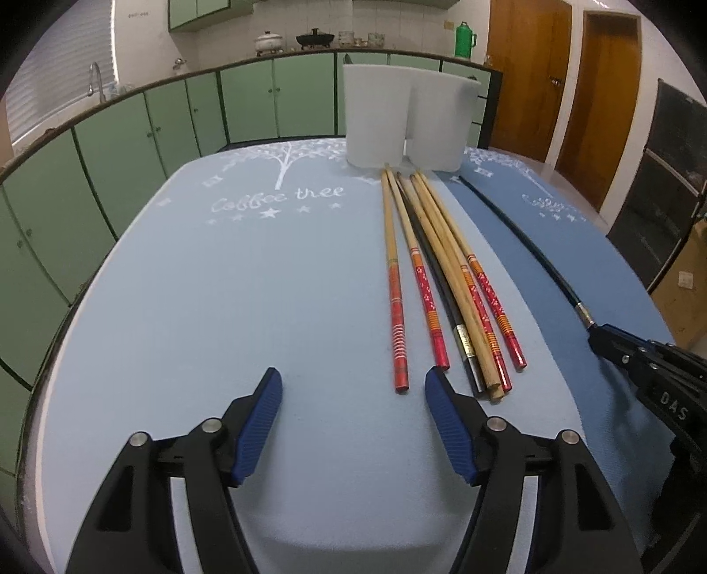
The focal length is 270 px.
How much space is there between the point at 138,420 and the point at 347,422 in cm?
11.5

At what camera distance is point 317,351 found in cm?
13.6

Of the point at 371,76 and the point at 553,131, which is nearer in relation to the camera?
the point at 371,76

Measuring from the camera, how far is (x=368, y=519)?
8.4 cm

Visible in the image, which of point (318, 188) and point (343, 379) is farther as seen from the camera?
point (318, 188)

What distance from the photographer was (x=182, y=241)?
197 millimetres

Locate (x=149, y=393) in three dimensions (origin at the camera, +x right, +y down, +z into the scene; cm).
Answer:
(-11.3, 5.2, 11.2)

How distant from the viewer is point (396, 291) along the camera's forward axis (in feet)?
0.516

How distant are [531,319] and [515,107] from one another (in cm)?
285.7

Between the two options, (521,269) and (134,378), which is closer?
(134,378)

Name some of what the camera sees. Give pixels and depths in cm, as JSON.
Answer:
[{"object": "light blue mat", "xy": [221, 287], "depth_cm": 16.3}]

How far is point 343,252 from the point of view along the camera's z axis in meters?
0.186

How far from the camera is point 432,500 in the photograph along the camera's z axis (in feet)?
0.290

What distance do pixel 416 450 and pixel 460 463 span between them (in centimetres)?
3.7

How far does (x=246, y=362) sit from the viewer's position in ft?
0.428

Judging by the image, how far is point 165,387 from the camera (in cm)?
11.6

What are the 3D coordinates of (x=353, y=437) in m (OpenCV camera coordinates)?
(0.000, 0.060, 0.108)

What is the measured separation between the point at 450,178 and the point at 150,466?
1.134ft
